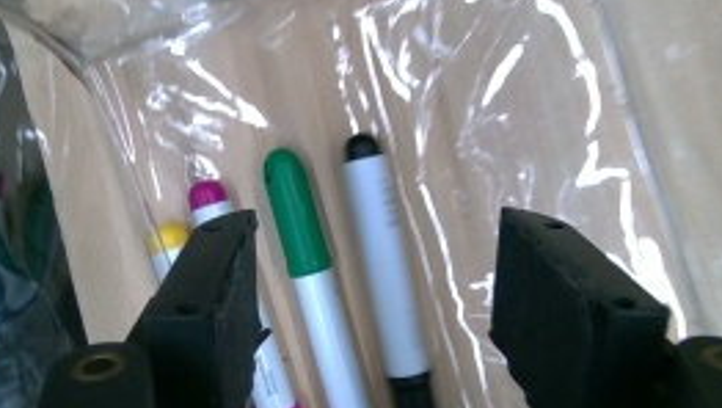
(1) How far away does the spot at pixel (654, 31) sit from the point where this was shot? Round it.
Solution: approx. 24 centimetres
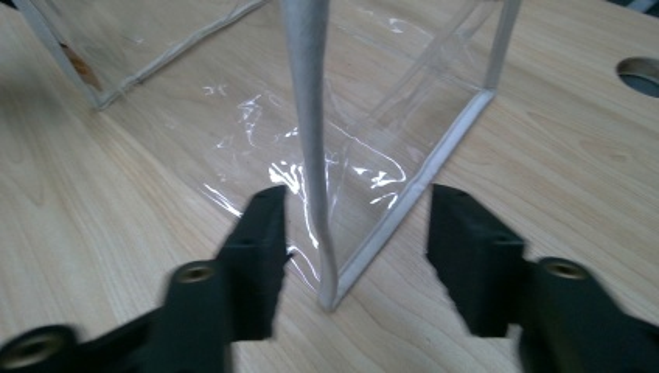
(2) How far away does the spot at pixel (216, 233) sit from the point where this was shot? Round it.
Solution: approx. 20 centimetres
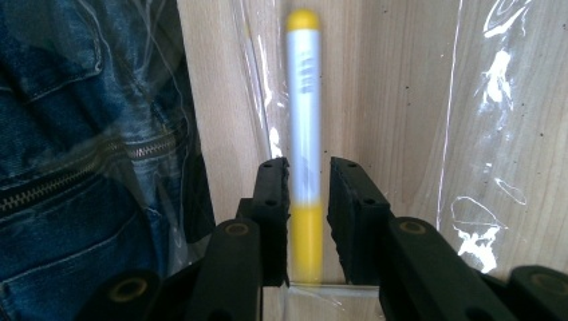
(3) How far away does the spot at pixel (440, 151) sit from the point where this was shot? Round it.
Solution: approx. 15 centimetres
